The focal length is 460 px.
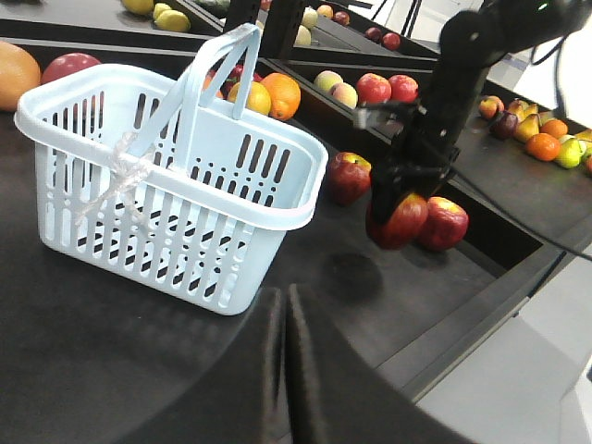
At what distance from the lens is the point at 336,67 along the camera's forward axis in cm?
125.2

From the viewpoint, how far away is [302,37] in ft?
4.610

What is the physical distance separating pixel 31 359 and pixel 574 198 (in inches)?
48.87

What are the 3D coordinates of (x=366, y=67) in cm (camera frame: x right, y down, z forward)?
(25.7, -40.2, 137.6)

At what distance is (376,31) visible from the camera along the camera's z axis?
7.204 feet

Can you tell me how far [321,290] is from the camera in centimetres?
55.1

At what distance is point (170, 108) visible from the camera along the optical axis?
1.136ft

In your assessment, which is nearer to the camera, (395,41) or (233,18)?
(233,18)

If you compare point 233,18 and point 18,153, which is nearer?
point 18,153

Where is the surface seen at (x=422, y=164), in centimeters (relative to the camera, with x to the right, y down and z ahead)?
(16.4, -4.4, 53.0)

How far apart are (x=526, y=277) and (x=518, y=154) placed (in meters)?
0.887

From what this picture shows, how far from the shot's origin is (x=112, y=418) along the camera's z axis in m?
0.347

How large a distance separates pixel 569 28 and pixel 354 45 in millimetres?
1544

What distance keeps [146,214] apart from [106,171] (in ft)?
0.170

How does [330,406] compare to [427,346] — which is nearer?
[330,406]

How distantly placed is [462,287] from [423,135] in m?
0.257

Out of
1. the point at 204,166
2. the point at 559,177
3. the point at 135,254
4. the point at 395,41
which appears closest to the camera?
the point at 135,254

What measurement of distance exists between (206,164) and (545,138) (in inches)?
47.24

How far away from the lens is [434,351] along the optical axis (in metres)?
0.437

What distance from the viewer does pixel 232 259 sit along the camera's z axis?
1.339 feet

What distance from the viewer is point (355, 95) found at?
1120 millimetres

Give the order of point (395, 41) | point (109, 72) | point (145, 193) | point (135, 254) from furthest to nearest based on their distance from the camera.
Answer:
point (395, 41) > point (109, 72) > point (135, 254) > point (145, 193)

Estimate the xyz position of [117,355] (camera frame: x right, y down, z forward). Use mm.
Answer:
(-139, 131, 393)
